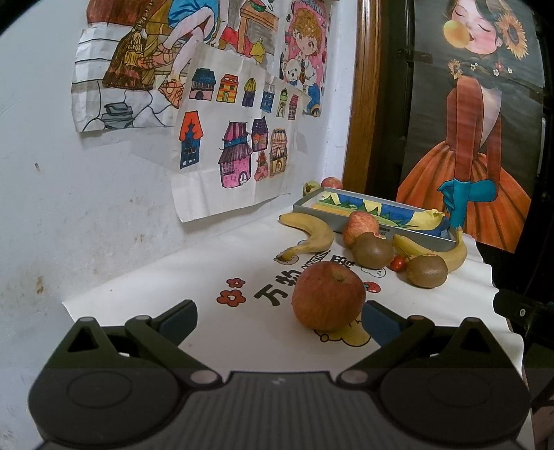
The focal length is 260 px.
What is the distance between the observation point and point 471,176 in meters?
0.751

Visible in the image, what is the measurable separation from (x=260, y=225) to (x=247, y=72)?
0.927 feet

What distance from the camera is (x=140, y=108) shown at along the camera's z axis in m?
0.237

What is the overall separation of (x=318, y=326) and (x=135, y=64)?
34.1cm

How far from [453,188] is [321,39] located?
0.706m

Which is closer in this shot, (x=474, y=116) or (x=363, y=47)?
(x=363, y=47)

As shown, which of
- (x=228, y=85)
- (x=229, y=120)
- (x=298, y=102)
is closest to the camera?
(x=228, y=85)

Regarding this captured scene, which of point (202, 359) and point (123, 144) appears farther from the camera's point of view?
point (123, 144)

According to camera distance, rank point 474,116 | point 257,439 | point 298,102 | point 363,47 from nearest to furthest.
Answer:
point 257,439
point 298,102
point 363,47
point 474,116

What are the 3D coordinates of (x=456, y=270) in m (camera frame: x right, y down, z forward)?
(0.324, 0.057, 0.385)

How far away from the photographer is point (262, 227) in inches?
18.73

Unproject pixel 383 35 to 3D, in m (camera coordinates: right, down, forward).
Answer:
(0.352, -0.683, 0.601)

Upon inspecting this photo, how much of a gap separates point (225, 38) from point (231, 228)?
0.327m

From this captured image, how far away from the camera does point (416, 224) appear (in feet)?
1.977

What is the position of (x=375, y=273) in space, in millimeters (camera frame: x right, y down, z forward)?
(144, 50, 360)

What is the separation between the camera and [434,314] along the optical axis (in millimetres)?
271

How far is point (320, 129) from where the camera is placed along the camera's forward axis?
0.701m

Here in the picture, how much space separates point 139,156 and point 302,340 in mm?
271

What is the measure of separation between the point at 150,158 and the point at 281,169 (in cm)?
32.5

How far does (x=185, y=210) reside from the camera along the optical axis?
1.106 feet

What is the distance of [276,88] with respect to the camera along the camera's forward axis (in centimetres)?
44.9

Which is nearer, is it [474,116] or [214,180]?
[214,180]

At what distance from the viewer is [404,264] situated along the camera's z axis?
367mm
